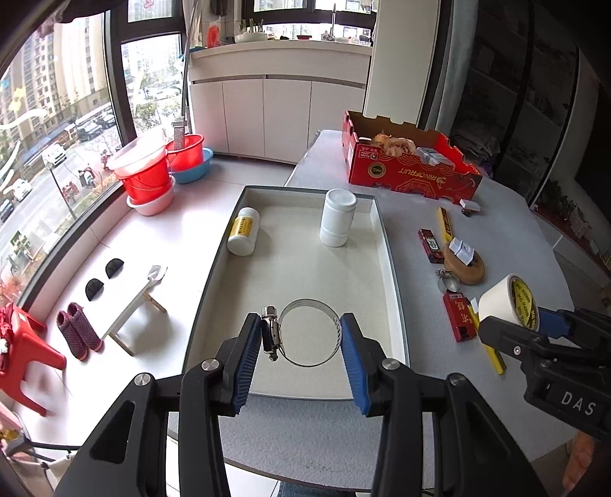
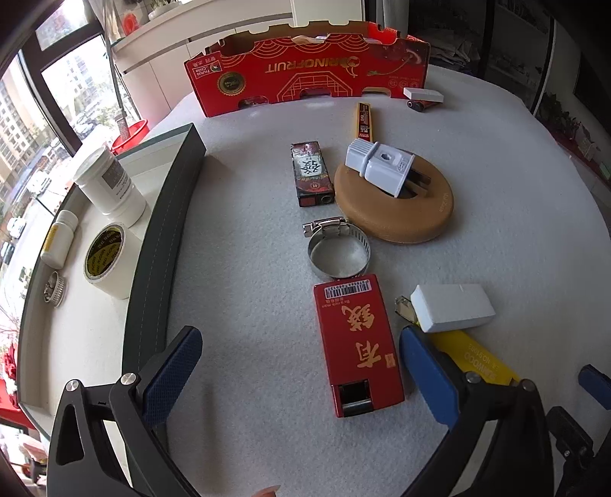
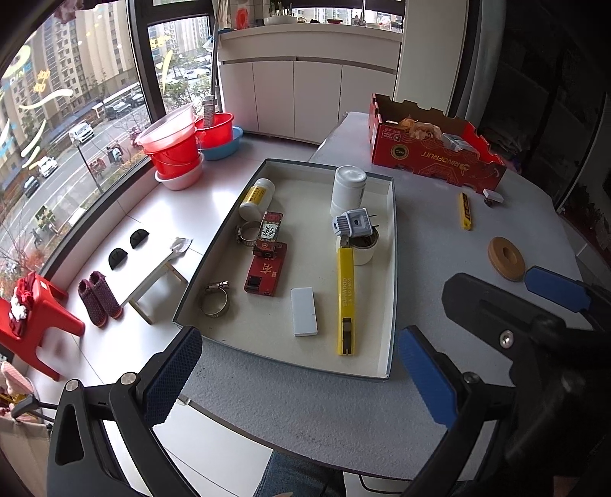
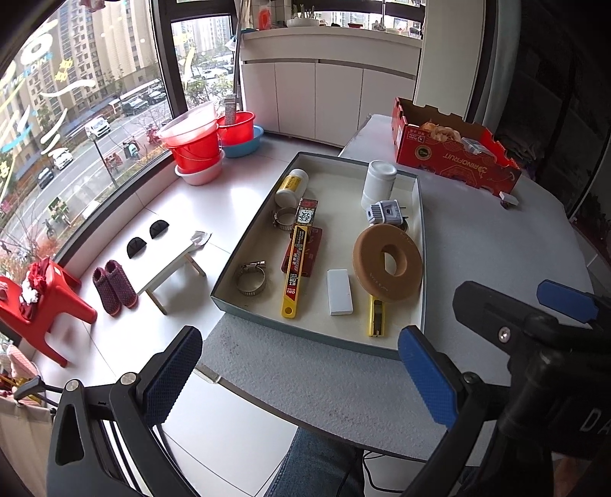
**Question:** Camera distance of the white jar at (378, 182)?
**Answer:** 27.5 cm

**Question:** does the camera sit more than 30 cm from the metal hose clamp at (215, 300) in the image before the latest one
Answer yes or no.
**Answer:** no

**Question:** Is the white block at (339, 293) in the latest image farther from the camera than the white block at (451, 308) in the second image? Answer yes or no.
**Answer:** yes

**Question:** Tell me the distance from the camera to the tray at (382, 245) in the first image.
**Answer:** 29.5 cm

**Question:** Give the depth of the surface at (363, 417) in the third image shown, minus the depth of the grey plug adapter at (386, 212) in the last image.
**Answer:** -7.8 cm

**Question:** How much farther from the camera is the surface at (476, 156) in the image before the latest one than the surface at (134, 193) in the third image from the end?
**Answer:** 16.3 cm

